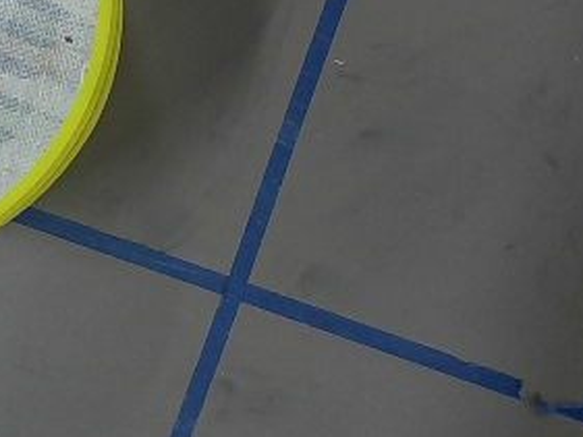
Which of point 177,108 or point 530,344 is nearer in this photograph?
point 177,108

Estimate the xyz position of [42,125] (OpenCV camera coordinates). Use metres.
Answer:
(-0.099, -0.037, 0.375)

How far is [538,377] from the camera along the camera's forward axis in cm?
50.5

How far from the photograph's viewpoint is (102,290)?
471mm

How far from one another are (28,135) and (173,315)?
13.8 cm

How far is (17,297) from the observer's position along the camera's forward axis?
0.465m

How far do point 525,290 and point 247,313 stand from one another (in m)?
0.140

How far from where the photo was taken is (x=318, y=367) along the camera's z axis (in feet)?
1.604

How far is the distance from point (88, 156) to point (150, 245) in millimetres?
54

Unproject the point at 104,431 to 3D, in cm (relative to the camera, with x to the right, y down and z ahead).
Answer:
(-9.2, 10.5, 47.7)

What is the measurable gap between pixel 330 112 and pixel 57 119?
15.4cm

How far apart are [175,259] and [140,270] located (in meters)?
0.018

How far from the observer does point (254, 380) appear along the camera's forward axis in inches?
19.10

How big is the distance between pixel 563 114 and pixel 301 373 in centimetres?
18.4

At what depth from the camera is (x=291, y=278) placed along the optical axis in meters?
0.483

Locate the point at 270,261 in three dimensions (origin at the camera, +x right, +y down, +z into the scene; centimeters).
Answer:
(-1.1, 2.1, 48.1)

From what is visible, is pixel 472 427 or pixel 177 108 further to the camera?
pixel 472 427

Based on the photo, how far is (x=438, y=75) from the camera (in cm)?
48.5

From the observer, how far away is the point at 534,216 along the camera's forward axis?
497mm

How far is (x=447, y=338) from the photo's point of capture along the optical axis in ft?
1.629

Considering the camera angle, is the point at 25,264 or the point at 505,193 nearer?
the point at 25,264
